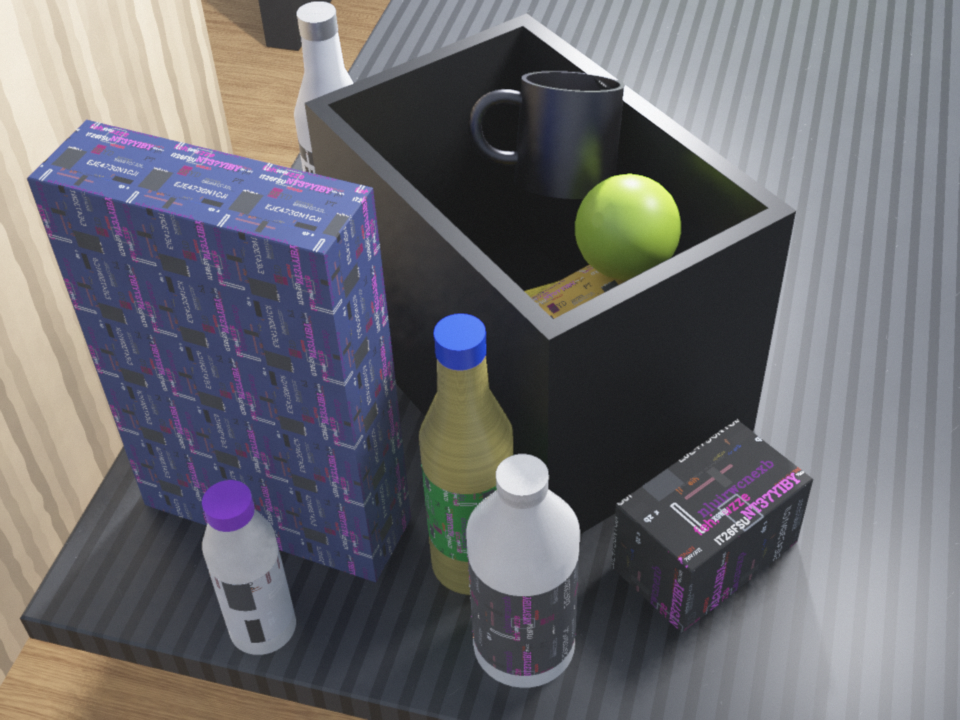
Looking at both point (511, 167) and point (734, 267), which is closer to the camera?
point (734, 267)

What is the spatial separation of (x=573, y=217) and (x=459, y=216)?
0.098 meters

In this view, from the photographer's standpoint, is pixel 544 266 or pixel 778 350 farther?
pixel 544 266

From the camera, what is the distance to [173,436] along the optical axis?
2.863 ft

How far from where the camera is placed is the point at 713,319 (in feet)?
2.803

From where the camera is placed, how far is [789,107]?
1280 millimetres

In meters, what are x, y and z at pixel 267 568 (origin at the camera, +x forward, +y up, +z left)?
(0.810, -0.132, 0.135)

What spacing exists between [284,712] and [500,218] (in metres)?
0.714

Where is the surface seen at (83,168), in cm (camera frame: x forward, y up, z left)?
(73.9, 11.1, 22.9)

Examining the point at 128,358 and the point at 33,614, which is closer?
the point at 128,358

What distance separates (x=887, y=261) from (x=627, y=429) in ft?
1.238

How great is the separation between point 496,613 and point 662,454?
0.205 meters

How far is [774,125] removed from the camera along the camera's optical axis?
1260 millimetres

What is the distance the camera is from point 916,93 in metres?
1.290

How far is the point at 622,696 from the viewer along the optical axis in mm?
838

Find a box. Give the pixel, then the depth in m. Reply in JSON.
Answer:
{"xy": [236, 334], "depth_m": 0.762}

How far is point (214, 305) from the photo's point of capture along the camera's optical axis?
2.461 feet

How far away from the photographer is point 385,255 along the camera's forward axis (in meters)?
0.929
